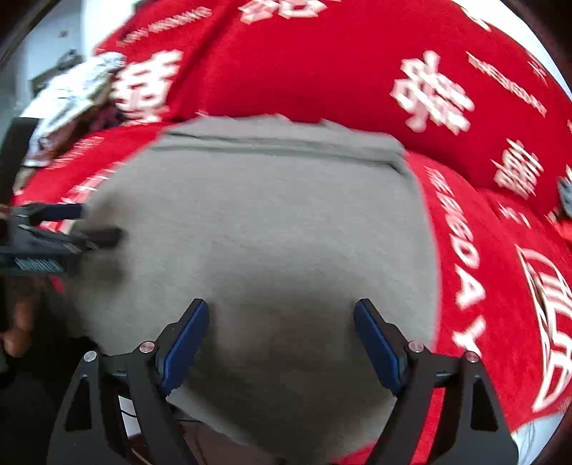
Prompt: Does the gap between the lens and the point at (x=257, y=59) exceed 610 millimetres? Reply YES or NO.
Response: NO

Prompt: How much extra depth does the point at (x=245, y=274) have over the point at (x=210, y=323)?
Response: 21 millimetres

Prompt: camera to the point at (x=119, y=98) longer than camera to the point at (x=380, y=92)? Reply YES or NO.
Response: YES

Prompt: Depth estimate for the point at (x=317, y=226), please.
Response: 163 millimetres

